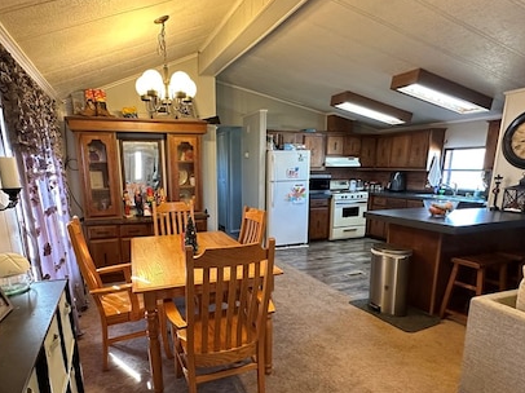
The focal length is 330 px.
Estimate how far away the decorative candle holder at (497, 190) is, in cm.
364.6
